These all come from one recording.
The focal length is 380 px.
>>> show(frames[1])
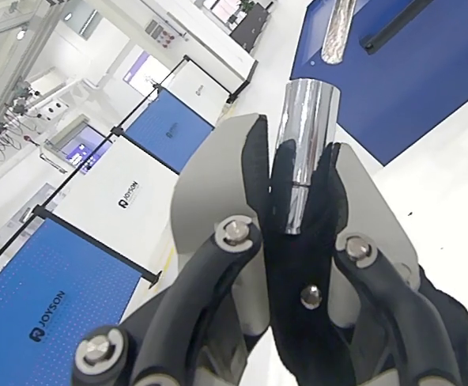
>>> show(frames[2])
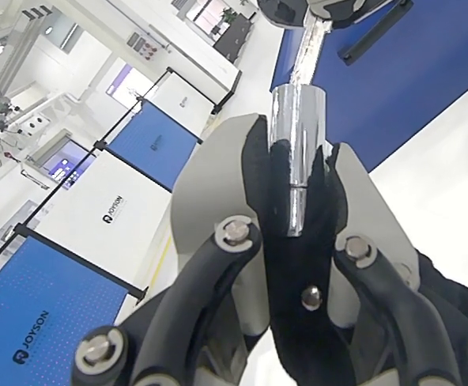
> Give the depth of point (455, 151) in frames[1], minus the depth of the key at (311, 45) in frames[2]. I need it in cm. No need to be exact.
37
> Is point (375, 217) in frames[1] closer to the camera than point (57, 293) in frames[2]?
yes
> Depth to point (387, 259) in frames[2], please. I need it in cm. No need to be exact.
9
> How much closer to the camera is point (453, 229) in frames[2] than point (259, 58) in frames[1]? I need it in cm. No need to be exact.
667
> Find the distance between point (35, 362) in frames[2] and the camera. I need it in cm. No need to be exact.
290
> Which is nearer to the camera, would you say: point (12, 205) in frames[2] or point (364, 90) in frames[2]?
point (364, 90) in frames[2]
